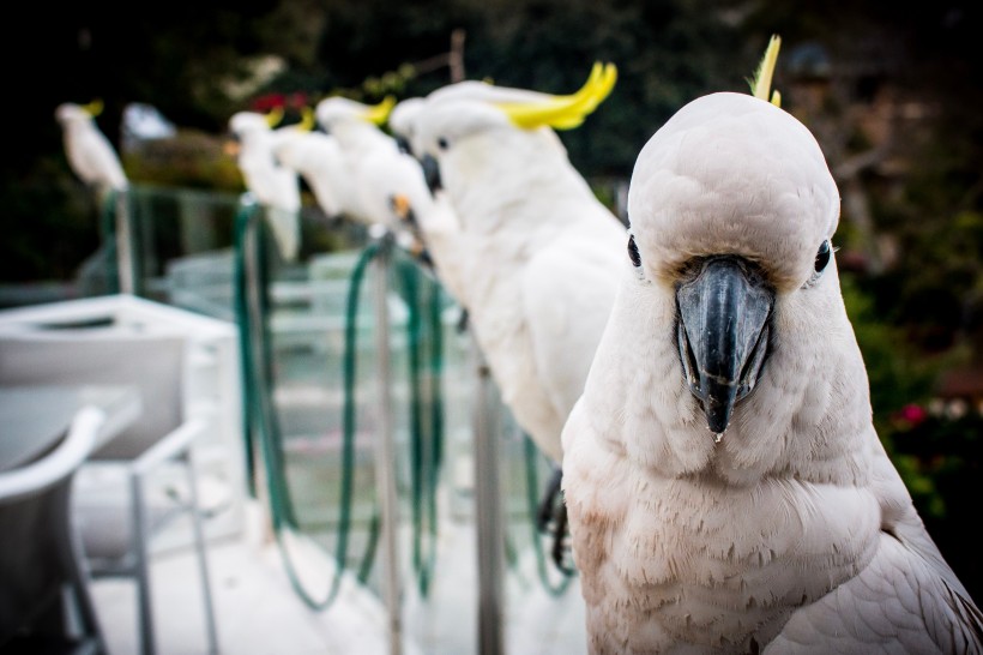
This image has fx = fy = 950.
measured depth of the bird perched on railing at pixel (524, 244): 0.67 meters
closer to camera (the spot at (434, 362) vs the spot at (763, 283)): the spot at (763, 283)
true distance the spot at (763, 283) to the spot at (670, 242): 0.04 meters
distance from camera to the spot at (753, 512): 0.39 meters
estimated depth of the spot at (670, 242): 0.35 meters
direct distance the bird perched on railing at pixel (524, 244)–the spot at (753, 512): 0.32 meters
